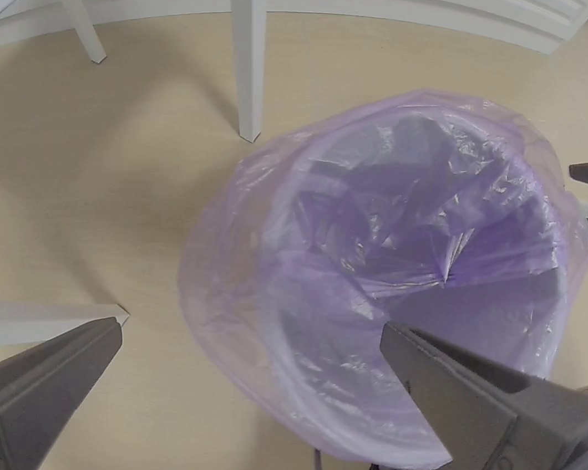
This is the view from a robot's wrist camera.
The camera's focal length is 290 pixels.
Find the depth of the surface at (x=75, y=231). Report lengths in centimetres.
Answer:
35.5 cm.
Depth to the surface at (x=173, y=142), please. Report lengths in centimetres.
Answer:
40.8 cm.
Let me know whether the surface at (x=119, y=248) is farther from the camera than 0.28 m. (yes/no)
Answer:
Yes.
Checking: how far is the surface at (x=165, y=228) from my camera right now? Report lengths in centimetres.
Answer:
37.9 cm.
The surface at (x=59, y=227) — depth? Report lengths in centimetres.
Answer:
35.2 cm.
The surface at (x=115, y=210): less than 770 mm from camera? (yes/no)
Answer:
Yes.
